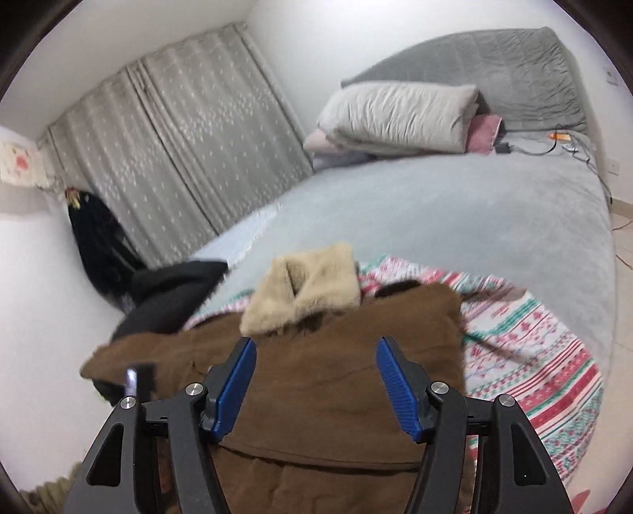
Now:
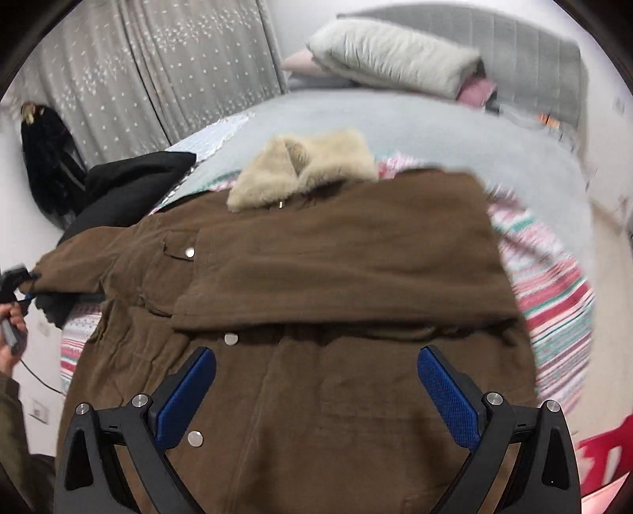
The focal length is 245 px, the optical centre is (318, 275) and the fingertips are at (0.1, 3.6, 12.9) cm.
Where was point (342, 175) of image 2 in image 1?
[320, 307]
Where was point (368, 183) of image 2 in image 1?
[347, 311]
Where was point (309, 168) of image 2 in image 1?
[299, 296]
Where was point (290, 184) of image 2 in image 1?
[285, 313]
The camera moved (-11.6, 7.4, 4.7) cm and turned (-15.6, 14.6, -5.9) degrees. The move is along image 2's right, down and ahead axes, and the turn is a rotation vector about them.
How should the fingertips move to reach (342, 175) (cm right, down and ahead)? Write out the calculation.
Same point in image 1: (320, 307)
Lens distortion: small
Corrected for the turn = (320, 307) rotated by (15.6, -14.6, 5.9) degrees = (256, 236)
Disparity in x = 256 - 342 = -86 px
Pixels from centre = 256 - 318 = -62 px
Depth = (focal length * move right - pixels from centre * move ahead) / disparity = (245 * (-11.6) - (-62) * 4.7) / (-86) = (-2842 - (-291.4)) / (-86) = -2550.6 / (-86) = 29.7 cm
Right of the camera: about 3.0 cm
Down from the camera: about -13.0 cm
Offset = (right, down, depth) - fingertips = (3.0, -13.0, 29.7) - (0.1, 3.6, 12.9) = (2.9, -16.6, 16.8) cm
Is that point where the fingertips would close? no
